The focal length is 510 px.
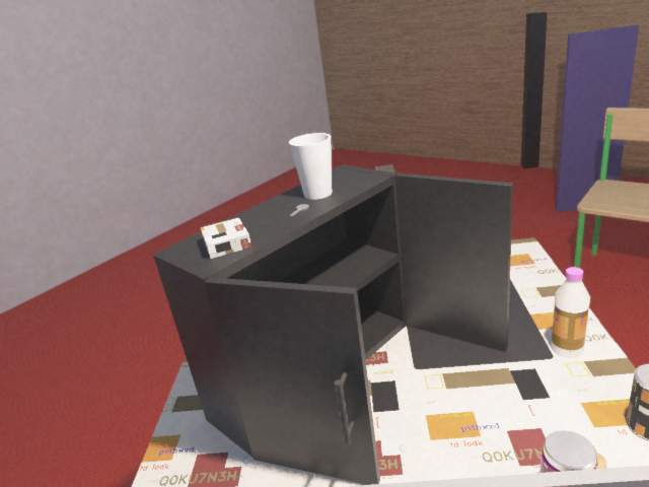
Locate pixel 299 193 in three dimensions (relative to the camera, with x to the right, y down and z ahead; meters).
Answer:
(-0.050, -0.102, 1.038)

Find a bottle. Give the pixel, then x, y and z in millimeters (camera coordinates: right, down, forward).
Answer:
(570, 316), at (486, 143, 1012)

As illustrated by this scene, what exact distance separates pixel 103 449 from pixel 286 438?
5.358 ft

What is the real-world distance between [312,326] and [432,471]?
357 mm

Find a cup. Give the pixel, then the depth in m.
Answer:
[313, 163], 0.956 m

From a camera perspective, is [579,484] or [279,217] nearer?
[579,484]

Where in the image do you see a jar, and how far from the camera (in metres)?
[567, 453], 0.749 metres

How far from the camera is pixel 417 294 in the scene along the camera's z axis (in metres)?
1.164

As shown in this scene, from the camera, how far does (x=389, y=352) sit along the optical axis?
1.148 metres

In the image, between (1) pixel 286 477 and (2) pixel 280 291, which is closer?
(2) pixel 280 291

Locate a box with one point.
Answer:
(225, 237)

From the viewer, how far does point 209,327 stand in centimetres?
82.6

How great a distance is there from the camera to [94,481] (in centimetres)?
200.8

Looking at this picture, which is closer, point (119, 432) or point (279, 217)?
point (279, 217)

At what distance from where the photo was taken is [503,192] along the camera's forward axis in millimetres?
941

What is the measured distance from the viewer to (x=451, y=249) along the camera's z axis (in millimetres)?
1058

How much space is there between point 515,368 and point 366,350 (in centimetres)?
31.1

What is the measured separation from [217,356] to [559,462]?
54.4 cm

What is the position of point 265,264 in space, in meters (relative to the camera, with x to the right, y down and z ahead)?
(-0.122, 0.043, 1.057)

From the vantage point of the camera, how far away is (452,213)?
3.346ft

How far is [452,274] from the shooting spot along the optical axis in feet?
3.559
